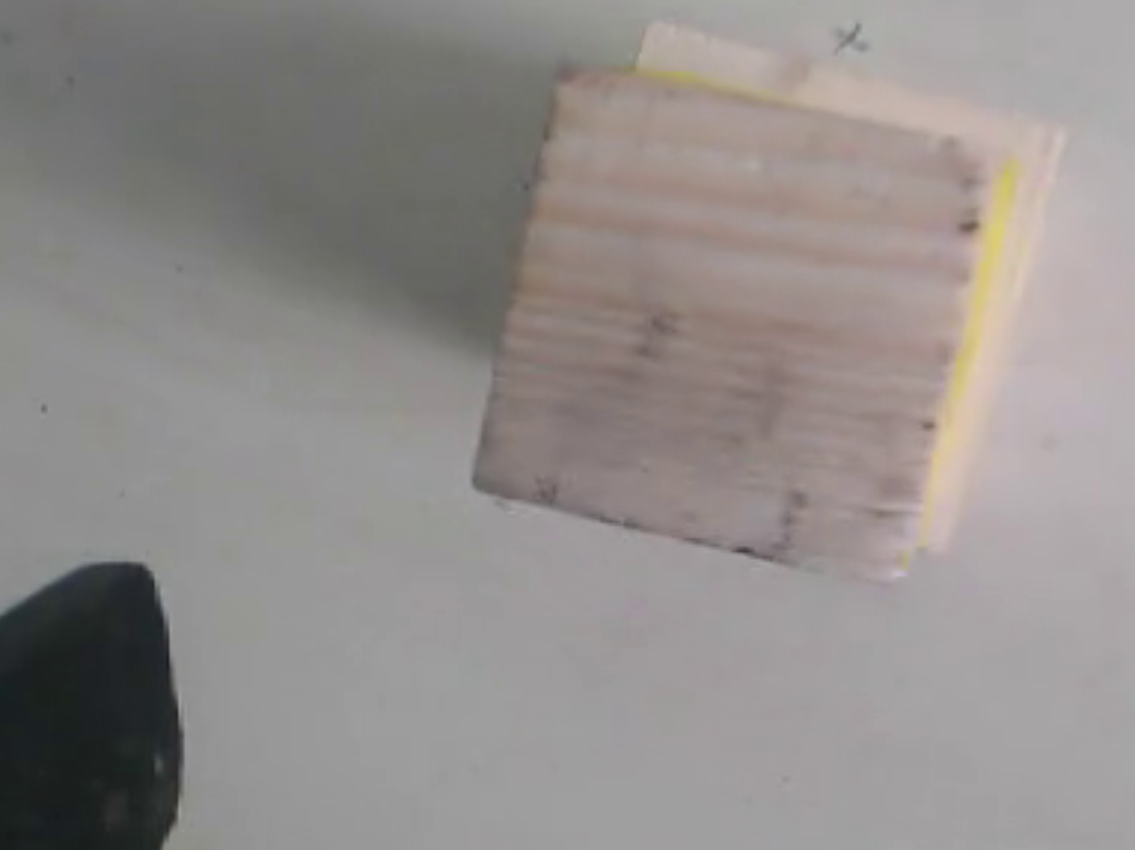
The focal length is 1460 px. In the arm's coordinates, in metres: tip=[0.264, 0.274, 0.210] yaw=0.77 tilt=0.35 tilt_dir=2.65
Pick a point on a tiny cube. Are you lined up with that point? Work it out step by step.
Tiny cube: at (779, 251)
Going straight down, the gripper lands at: (788, 549)
Error right in the picture ≈ -0.001 m
Error up in the picture ≈ 0.032 m
Picture right, in the arm's axes = (cos(yaw), sin(yaw)) = (cos(0.77), sin(0.77)) = (0.718, 0.696)
Picture up, in the arm's axes = (-sin(yaw), cos(yaw)) = (-0.696, 0.718)
Move = error right · picture right + error up · picture up = -0.001 · (0.718, 0.696) + 0.032 · (-0.696, 0.718) = (-0.023, 0.022) m
Target = tip + move = (0.264, 0.274) + (-0.023, 0.022) = (0.241, 0.296) m
Distance to move = √((-0.023)² + 0.022²) = 0.032 m
Lined up (within 0.02 m)? 0.032 ≥ 0.02, so no
